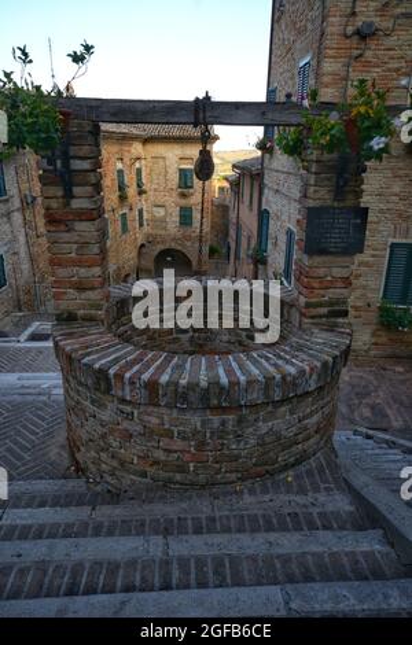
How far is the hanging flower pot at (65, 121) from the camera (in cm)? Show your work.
Endpoints: (65, 109), (66, 131)
True span: about 19.0 cm
Span in the image = sqrt((66 - 65)^2 + (131 - 109)^2) = 22 px
Focal length: about 400 px
Depth = focal length * true span / span in the image = 400 * 19.0 / 22 = 345.5 cm
